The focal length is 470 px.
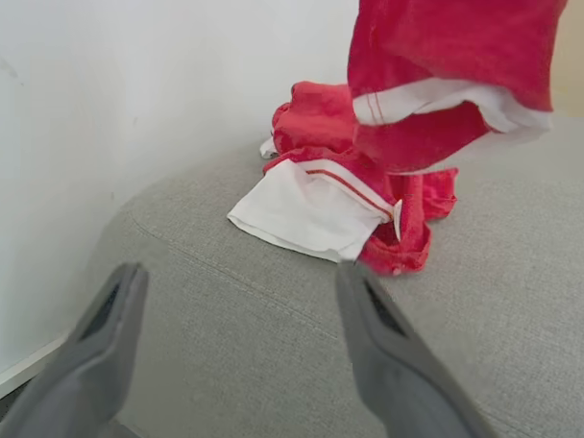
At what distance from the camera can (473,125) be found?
11.56 inches

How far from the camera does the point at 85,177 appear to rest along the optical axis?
21.33 inches

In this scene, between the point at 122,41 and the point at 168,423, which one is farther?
the point at 122,41

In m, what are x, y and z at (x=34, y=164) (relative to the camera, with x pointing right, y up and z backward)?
(-0.271, 0.058, -0.468)

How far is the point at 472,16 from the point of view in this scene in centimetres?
26.8

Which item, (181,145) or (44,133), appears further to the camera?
(181,145)

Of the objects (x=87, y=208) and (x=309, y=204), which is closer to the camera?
(x=309, y=204)

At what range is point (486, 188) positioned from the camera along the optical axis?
53.7 centimetres

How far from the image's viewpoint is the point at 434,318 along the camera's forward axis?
36.1 cm

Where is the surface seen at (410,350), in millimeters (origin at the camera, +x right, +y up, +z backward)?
(20, -22, -81)

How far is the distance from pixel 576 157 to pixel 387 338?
2.379ft

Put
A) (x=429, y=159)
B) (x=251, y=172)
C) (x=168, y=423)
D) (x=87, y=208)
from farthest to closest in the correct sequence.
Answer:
(x=87, y=208) → (x=251, y=172) → (x=168, y=423) → (x=429, y=159)

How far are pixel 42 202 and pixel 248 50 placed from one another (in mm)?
413

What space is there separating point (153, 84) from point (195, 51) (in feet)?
0.294

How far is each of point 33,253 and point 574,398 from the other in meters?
0.524

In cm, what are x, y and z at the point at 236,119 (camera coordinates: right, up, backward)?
(-9.4, 16.9, -80.0)

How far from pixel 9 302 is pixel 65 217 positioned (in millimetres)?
118

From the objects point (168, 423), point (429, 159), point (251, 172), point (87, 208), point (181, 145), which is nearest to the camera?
point (429, 159)

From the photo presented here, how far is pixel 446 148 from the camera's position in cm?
30.6

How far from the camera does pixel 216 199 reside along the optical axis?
0.447 m

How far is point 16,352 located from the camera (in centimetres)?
53.7

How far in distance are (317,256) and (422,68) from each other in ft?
0.531

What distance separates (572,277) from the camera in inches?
16.67
